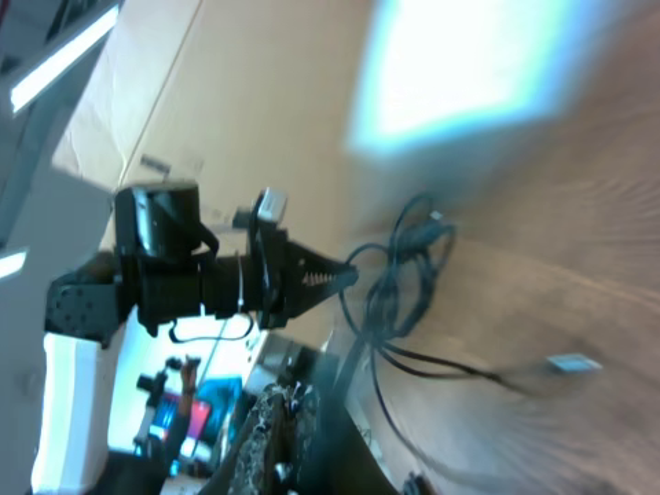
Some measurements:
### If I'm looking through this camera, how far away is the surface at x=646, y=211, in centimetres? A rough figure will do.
It's roughly 48 centimetres from the lens.

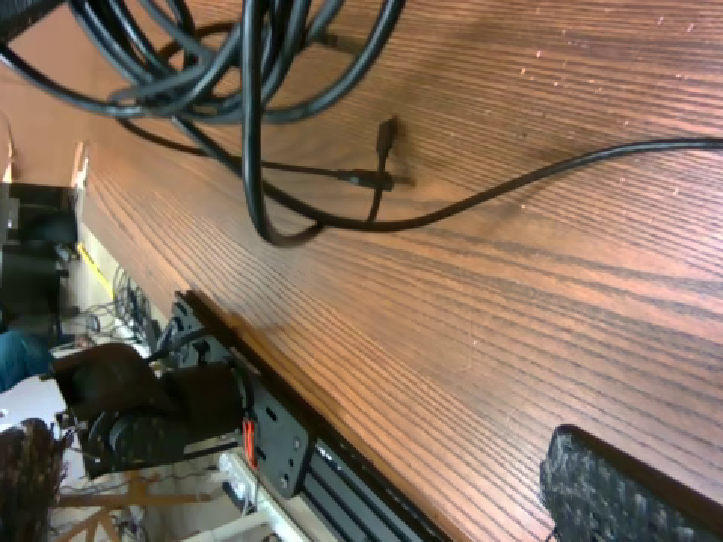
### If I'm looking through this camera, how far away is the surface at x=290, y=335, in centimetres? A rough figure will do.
It's roughly 42 centimetres from the lens.

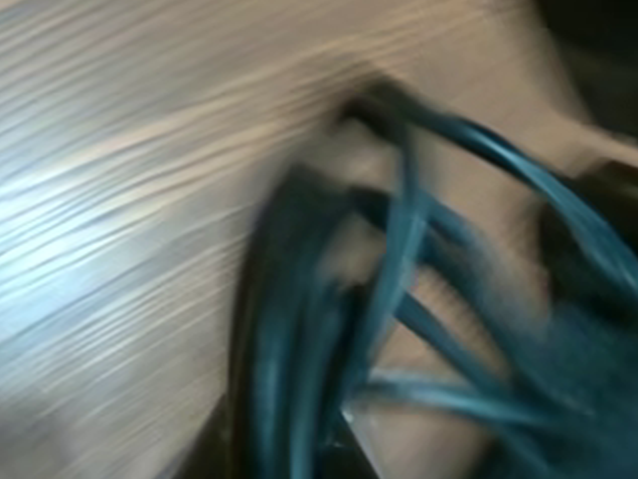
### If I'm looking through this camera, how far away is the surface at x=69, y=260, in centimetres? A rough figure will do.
It's roughly 35 centimetres from the lens.

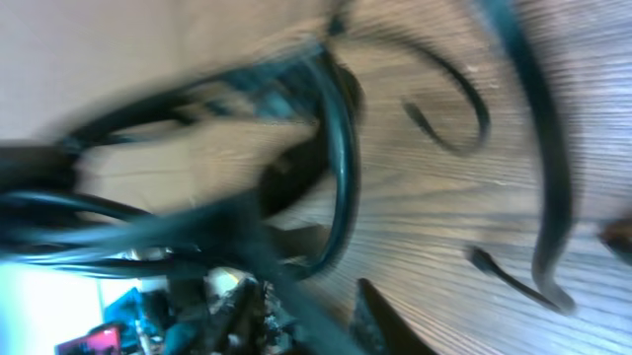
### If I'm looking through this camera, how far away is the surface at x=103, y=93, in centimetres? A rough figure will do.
It's roughly 68 centimetres from the lens.

